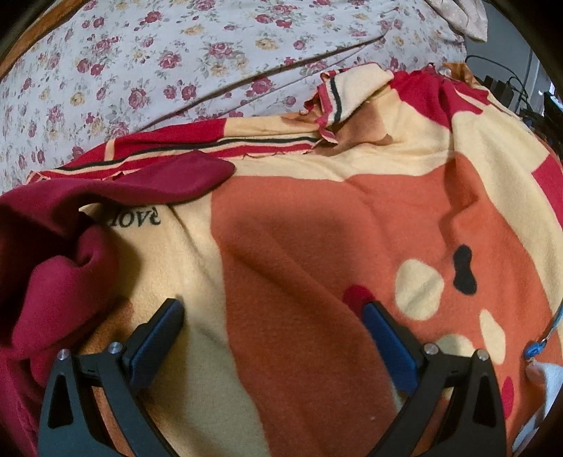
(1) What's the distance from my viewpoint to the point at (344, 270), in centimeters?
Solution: 11.6
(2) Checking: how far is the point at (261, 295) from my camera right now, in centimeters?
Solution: 10.1
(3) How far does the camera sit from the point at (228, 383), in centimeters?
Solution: 7.4
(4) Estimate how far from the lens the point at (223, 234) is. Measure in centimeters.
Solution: 12.9
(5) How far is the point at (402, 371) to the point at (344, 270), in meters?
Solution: 0.065
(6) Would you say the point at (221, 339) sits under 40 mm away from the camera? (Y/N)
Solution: N
